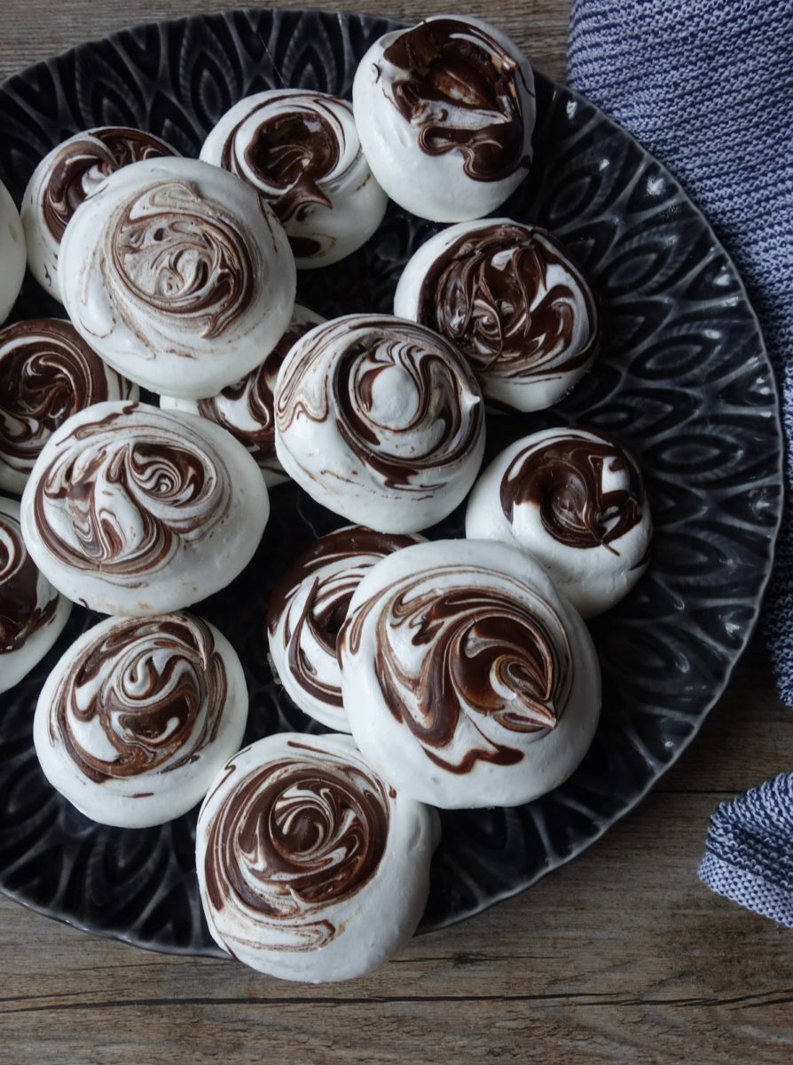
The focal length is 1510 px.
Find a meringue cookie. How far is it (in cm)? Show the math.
Location: (467, 674)
Edge pixels: (387, 557), (546, 789)
Apparent span = √((546 - 387)² + (789 - 557)²) = 281 px
Actual span ≈ 6.9 cm
Depth = focal length × actual span / apparent span = 1510 × 6.9 / 281 = 37.1 cm
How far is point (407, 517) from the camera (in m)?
0.393
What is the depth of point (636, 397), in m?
0.431
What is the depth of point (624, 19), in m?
0.419
